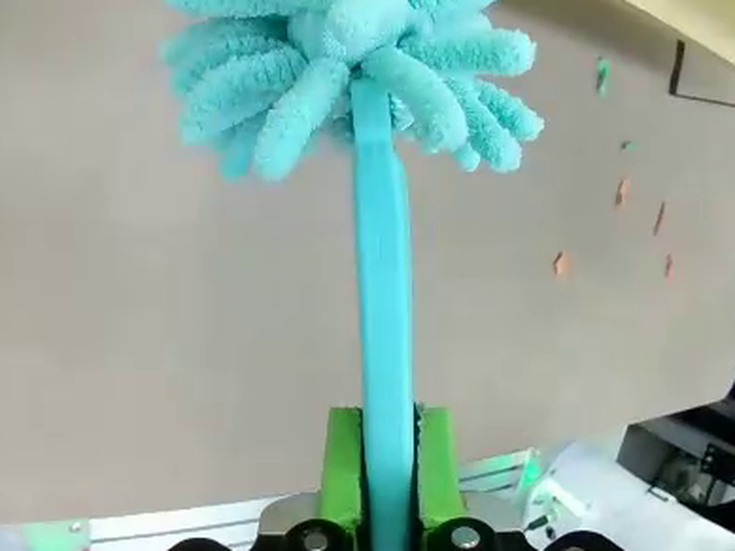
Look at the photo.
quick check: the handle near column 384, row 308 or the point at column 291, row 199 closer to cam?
Between the handle near column 384, row 308 and the point at column 291, row 199, the lens is nearest to the handle near column 384, row 308.
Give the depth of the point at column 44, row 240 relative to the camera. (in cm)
The camera is separated from the point at column 44, row 240 by 36.0 centimetres.
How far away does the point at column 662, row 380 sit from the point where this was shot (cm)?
Relative to the camera, the point at column 662, row 380 sits at a depth of 79.8 centimetres.
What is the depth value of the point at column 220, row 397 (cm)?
Seen from the camera, the point at column 220, row 397 lies at a depth of 45.7 centimetres.
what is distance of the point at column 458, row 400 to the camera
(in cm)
The distance between the lens and the point at column 458, row 400 is 59.3 centimetres.
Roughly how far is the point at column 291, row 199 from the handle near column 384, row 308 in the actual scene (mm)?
From the point at column 291, row 199 to the handle near column 384, row 308 it is 326 millimetres.
